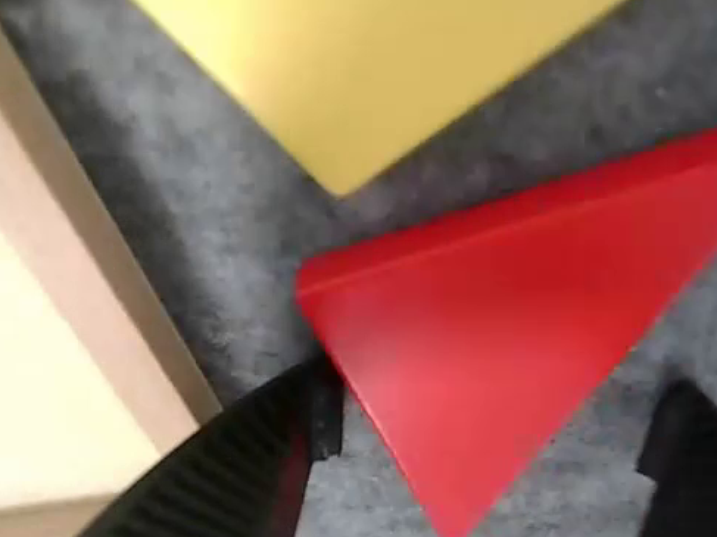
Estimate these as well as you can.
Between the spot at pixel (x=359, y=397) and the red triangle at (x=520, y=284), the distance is 0.032 m.
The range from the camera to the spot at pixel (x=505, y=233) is 0.086 m.
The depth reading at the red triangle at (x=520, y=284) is 0.091 m.
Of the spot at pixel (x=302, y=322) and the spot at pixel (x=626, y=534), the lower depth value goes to the spot at pixel (x=302, y=322).
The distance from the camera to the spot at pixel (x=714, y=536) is 0.082 m.
